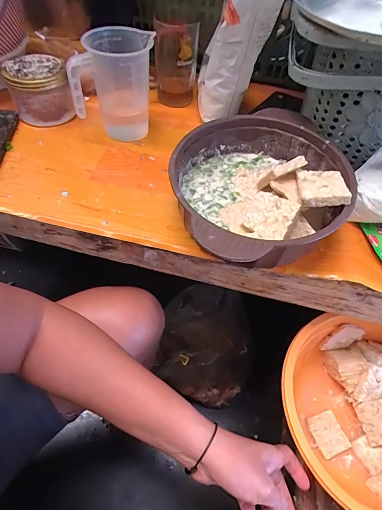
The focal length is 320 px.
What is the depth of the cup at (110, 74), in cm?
48.1
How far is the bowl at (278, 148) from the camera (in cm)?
38.9
